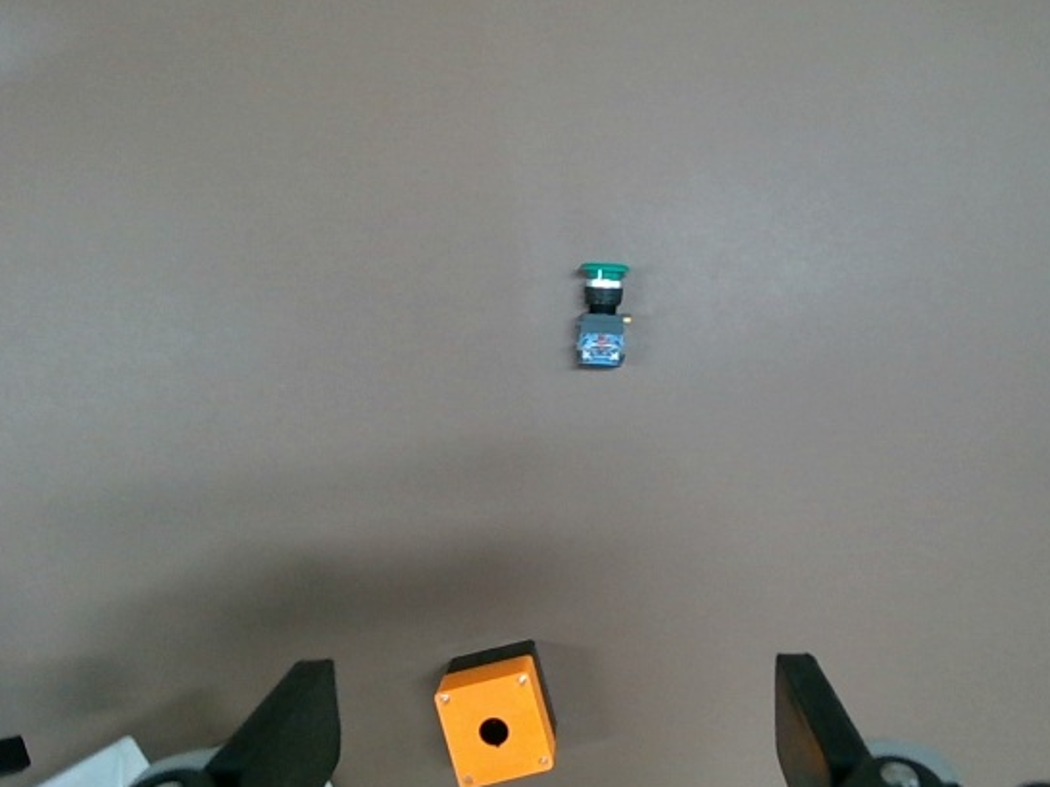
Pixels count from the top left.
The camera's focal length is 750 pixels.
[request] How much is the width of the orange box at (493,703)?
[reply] Roughly 7.9 cm
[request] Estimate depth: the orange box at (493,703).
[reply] Roughly 54.8 cm
